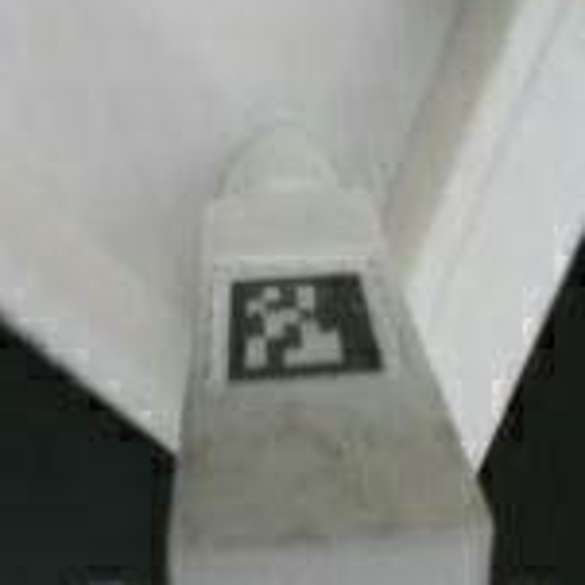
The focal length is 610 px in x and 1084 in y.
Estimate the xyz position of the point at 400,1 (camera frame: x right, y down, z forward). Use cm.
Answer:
(2.5, -3.7, 14.1)

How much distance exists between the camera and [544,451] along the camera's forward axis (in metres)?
0.168

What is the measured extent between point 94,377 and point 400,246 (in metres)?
0.067

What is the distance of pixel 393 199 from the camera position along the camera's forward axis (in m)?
0.146

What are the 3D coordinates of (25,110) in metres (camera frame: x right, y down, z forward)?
(-0.060, -0.023, 0.138)

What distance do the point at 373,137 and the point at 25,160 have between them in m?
0.081

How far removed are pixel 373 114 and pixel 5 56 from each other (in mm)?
83

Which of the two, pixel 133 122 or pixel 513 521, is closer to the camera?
pixel 133 122

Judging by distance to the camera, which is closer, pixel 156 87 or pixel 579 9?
pixel 579 9

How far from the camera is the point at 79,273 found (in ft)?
0.441

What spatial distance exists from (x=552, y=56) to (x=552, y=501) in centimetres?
8.2

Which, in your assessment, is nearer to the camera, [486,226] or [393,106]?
[486,226]

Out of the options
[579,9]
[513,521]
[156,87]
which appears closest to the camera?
[579,9]

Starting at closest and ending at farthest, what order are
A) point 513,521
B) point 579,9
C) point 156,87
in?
point 579,9 → point 156,87 → point 513,521

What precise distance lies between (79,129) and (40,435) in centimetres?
4.6

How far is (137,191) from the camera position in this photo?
0.472 ft

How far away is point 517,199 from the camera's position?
12.4 centimetres

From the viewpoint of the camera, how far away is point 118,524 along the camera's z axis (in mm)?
161

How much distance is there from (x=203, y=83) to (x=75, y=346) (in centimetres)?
4.4

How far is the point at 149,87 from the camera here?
0.457 feet

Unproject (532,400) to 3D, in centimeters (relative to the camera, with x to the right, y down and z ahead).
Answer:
(6.4, 1.6, 16.5)

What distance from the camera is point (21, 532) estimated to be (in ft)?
0.521

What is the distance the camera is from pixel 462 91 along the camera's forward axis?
0.418ft
